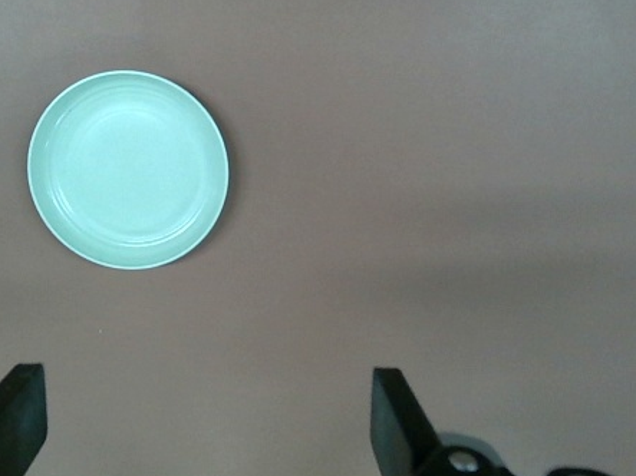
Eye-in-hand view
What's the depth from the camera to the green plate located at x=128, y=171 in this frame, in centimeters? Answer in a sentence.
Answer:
The green plate located at x=128, y=171 sits 56.7 cm from the camera.
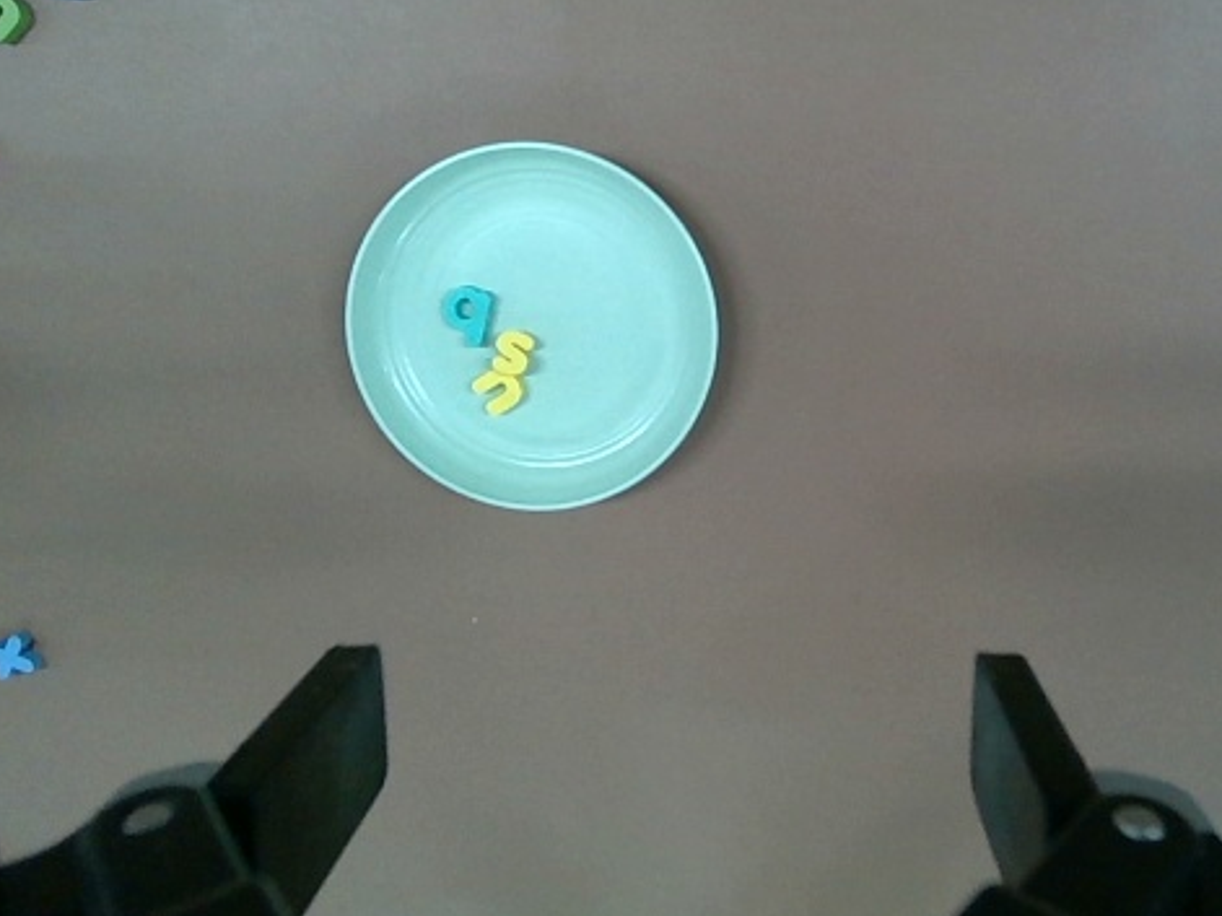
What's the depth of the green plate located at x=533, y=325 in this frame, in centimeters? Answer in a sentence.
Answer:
The green plate located at x=533, y=325 sits 55.2 cm from the camera.
